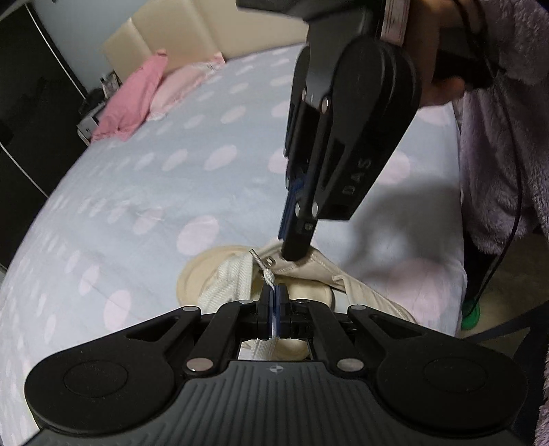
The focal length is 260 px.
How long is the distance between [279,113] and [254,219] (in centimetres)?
28.7

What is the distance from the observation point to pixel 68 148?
65.27 inches

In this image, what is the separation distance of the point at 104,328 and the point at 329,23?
46.1 centimetres

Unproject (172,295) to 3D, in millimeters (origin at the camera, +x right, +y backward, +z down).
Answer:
(-139, -319, 88)

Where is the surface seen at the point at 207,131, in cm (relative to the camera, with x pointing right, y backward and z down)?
(-16.8, -58.0, -23.9)

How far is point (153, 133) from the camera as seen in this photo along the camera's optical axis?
0.751 meters

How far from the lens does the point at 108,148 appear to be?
3.088ft

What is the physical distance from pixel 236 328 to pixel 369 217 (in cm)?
23.9

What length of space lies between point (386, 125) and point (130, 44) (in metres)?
1.660

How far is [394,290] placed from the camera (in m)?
0.232

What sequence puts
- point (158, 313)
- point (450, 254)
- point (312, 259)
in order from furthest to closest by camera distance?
point (158, 313)
point (450, 254)
point (312, 259)

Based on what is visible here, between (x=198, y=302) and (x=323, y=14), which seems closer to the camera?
(x=323, y=14)

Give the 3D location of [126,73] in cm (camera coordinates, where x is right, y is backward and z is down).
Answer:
(-98.6, -124.8, -103.0)

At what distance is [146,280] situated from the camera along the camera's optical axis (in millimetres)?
352

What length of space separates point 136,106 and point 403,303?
1164 millimetres

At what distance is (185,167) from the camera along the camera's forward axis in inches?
20.02

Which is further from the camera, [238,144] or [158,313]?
[238,144]

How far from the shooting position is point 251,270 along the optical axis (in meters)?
0.197

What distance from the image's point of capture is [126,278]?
1.221ft

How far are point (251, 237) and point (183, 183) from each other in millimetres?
230

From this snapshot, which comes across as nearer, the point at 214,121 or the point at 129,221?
the point at 129,221

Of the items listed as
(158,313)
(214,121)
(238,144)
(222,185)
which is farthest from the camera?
(214,121)

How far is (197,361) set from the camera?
2.40 inches
